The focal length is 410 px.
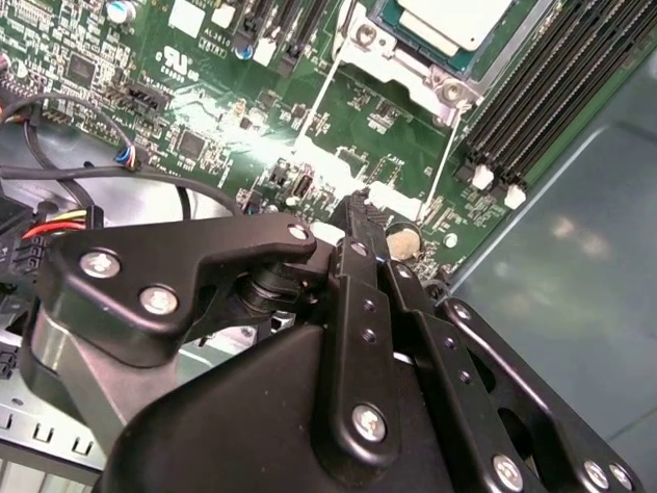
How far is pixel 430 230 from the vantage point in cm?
22.9

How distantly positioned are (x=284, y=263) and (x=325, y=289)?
0.55 inches

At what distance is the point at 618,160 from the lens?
175 millimetres

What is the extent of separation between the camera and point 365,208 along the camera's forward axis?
165 mm

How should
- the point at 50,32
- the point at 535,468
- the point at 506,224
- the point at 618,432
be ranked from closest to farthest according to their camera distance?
the point at 535,468, the point at 50,32, the point at 506,224, the point at 618,432

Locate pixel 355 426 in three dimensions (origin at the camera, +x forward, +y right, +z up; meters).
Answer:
(0.063, 0.004, -0.028)

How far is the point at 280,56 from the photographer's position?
177mm

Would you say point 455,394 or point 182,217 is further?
point 182,217

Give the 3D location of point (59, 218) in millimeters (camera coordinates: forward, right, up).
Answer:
(184, -122, 13)

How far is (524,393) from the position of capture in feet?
0.335

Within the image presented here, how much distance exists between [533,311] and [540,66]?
135mm

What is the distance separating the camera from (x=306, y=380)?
77 millimetres

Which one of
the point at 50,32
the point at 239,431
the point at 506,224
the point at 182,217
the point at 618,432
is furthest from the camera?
the point at 618,432

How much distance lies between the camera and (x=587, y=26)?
0.573ft

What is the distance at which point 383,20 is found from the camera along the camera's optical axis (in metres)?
0.172

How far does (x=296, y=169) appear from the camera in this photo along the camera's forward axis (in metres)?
0.211

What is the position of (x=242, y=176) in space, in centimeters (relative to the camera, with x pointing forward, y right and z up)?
(21.4, -4.5, 3.7)

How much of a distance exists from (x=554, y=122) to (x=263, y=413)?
0.195 m

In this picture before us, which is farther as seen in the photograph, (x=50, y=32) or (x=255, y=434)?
(x=50, y=32)

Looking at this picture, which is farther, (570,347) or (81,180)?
(570,347)

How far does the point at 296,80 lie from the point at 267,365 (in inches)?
5.95

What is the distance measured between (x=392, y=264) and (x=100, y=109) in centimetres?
16.4

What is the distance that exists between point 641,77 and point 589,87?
2.0 cm
